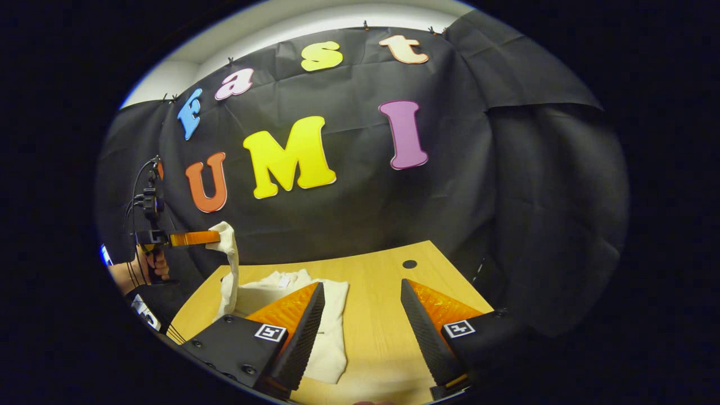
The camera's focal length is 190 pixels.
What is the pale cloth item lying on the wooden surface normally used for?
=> Wearing as clothing
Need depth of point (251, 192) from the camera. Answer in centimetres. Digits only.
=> 65.8
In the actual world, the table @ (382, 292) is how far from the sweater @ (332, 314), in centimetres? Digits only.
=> 17.3
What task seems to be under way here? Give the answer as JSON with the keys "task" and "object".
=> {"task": "handling or folding a garment", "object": "cream garment"}
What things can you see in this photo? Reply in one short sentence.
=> A wooden table with a cream garment on it, two grippers, a hand, and colourful letters on a black cloth backdrop.
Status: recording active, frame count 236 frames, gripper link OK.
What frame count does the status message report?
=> 236 frames
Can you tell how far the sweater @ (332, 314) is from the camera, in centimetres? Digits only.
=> 41.9
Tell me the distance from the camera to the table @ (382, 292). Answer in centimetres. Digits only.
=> 50.4
